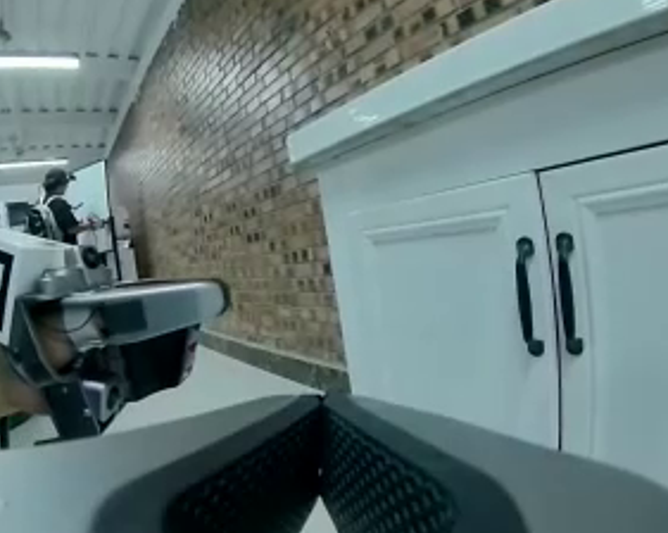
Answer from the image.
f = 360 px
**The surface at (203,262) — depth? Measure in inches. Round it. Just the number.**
88

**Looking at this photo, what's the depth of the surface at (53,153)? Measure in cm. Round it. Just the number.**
368

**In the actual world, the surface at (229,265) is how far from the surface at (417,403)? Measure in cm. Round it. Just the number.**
161

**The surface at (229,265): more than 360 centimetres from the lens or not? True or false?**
false

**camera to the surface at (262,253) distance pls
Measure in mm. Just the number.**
1660

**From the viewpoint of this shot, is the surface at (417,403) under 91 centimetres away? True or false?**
true

